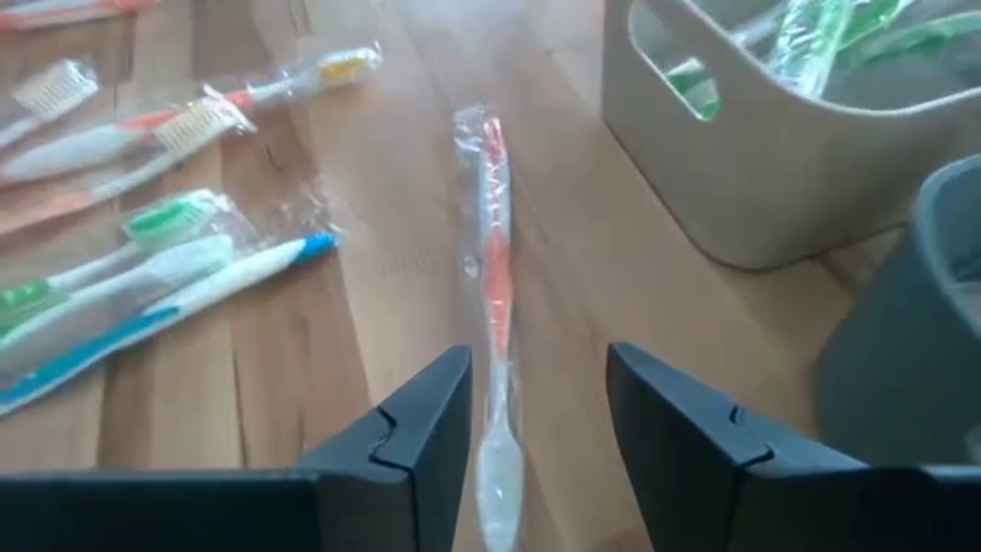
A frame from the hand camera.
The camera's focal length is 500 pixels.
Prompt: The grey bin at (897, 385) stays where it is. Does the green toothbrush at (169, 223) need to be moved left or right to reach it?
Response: Right.

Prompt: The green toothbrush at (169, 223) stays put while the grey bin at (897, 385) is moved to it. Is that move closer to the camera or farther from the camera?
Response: Farther.

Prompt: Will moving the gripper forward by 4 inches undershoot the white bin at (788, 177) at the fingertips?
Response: Nope.

